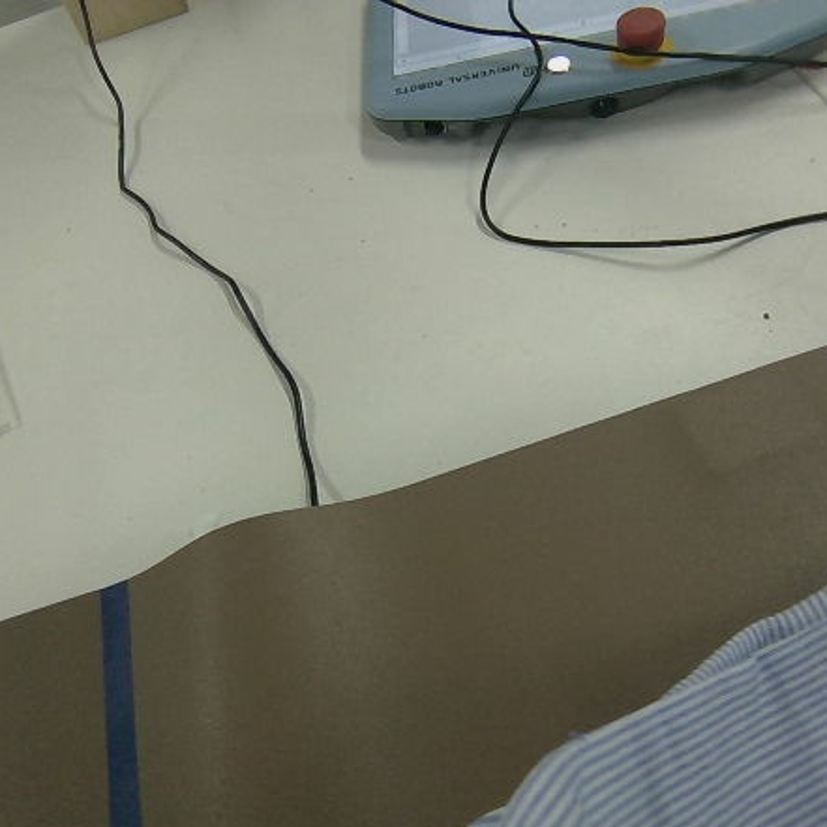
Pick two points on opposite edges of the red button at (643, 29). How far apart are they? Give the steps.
True size ~ 2.7 cm
Edges: (617, 29), (664, 29)
Size in the image = 664 - 617 = 47 px
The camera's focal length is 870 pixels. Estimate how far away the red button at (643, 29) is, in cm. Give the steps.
Depth = focal length * true size / size in the image = 870 * 2.7 / 47 = 50.0 cm
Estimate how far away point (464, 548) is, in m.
0.280
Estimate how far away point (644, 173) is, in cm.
51.7
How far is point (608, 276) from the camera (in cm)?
47.8
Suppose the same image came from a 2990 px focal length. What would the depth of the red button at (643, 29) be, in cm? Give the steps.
Depth = focal length * true size / size in the image = 2990 * 2.7 / 47 = 171.8 cm
